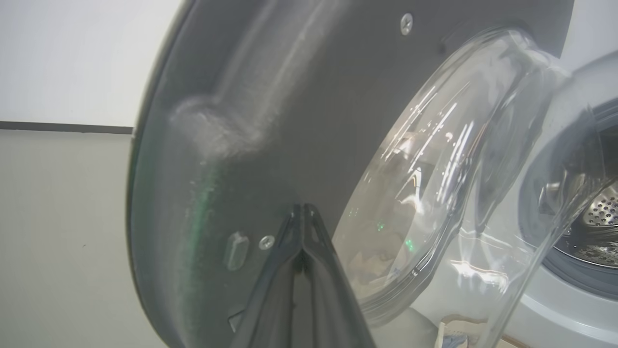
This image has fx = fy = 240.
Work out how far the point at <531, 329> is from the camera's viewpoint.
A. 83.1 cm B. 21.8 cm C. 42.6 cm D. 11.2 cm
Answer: C.
